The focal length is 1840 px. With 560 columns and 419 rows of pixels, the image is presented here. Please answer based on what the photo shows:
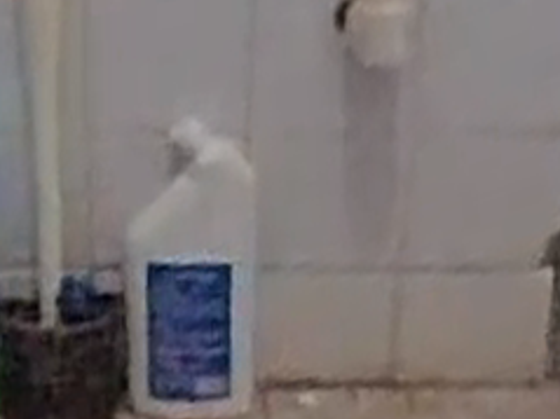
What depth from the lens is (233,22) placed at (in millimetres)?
1228

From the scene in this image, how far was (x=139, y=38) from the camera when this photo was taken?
4.047ft

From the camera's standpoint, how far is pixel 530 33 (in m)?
1.299

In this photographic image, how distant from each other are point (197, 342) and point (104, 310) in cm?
7.2

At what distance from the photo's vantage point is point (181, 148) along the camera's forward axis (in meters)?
1.268

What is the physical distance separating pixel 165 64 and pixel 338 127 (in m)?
0.136

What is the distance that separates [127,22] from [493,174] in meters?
0.296

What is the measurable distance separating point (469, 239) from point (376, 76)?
15.7cm

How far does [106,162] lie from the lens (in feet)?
4.179

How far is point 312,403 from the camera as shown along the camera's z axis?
136.0 cm

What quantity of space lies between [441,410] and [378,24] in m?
0.299

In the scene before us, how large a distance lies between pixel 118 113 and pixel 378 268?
23.4 cm

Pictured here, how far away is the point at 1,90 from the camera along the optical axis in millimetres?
1241

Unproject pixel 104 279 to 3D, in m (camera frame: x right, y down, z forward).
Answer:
(-0.125, 0.050, 1.306)

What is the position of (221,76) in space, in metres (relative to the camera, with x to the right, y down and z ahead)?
(-0.040, -0.090, 1.247)

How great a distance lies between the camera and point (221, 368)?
134.1 cm

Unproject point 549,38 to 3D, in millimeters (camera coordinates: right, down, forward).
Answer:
(185, -119, 1303)

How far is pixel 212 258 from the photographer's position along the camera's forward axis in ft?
4.313
